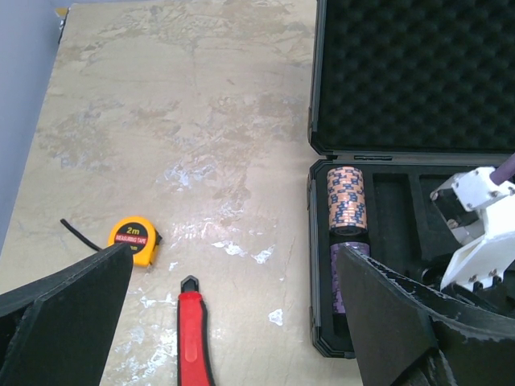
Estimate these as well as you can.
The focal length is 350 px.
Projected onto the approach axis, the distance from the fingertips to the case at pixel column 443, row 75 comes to 10.7 inches.
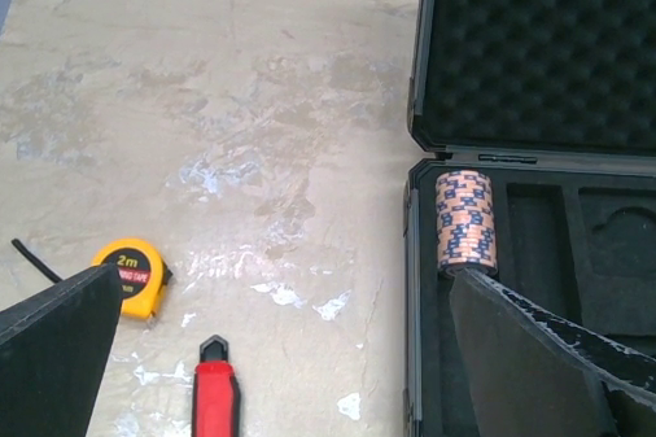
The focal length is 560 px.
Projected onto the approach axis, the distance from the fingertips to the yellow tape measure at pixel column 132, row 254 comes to 6.4 inches.
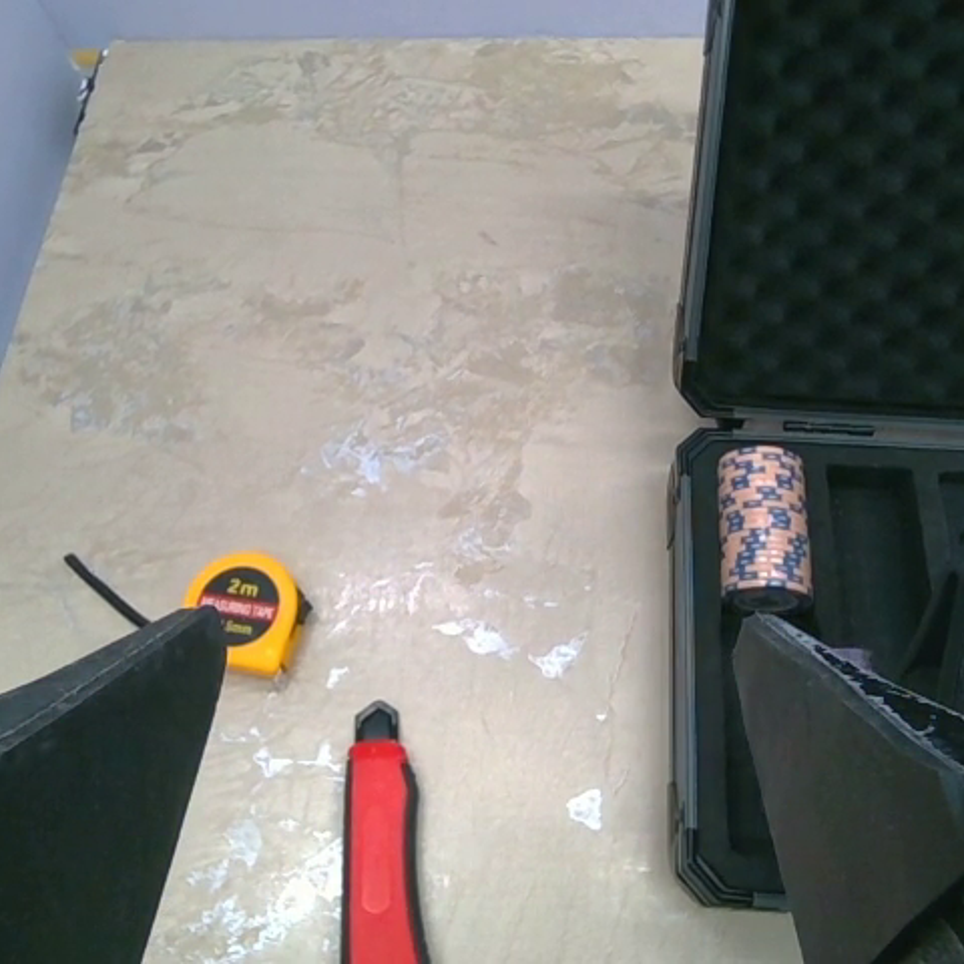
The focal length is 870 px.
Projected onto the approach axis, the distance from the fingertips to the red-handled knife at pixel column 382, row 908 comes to 1.1 inches.
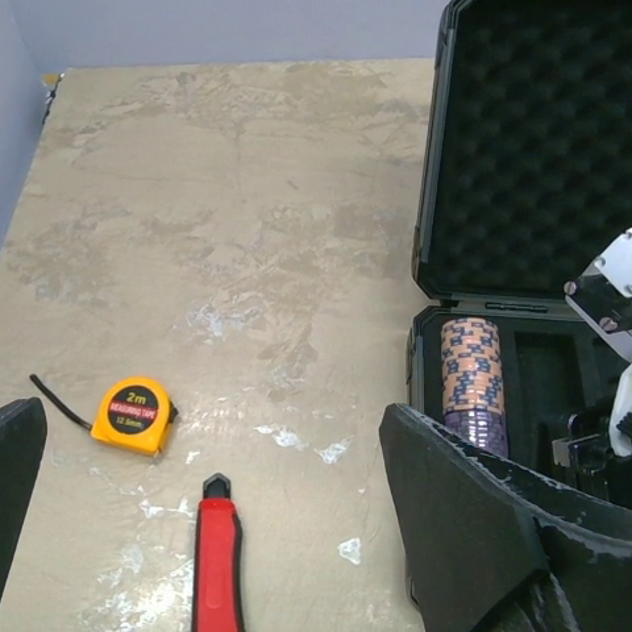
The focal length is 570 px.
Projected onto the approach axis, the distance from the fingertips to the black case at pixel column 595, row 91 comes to 11.3 inches.
